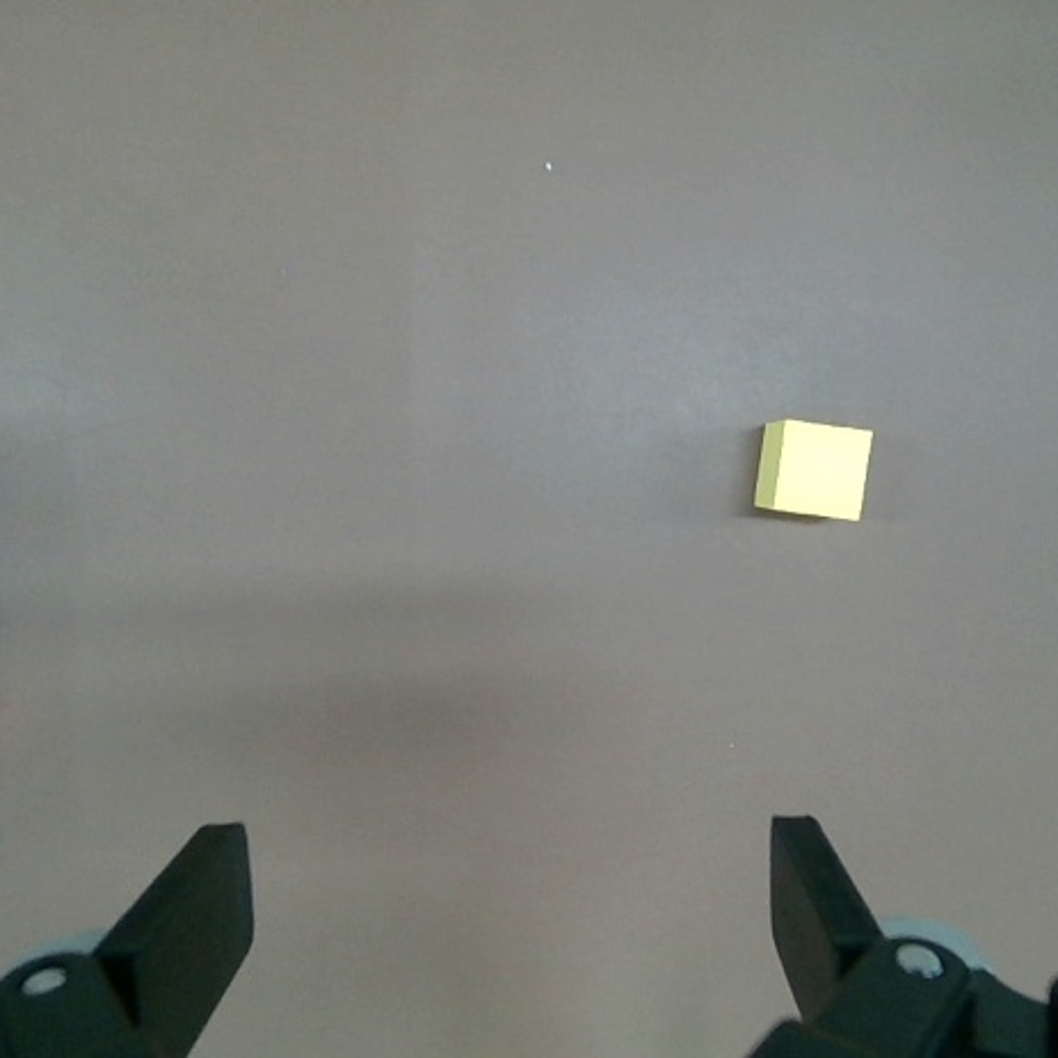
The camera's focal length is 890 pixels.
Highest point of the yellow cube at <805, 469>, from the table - 2.4 inches
